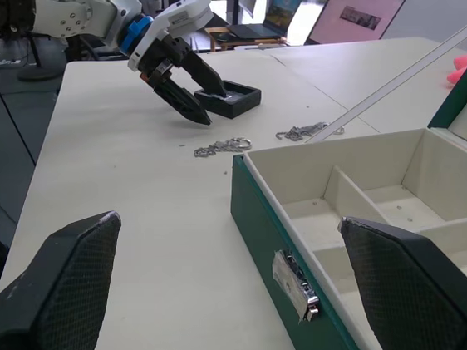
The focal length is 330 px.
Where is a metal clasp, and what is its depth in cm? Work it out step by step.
Pixel: (288, 274)
Edges: (275, 253), (314, 317)
Apparent size = √((314 − 275)² + (317 − 253)²) = 75 px
True size ≈ 3.7 cm
Distance from the camera = focal length × true size ÷ apparent size = 330 × 3.7 ÷ 75 = 16.3 cm
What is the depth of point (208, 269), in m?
0.23
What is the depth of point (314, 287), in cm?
15.1
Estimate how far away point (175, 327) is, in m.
0.20
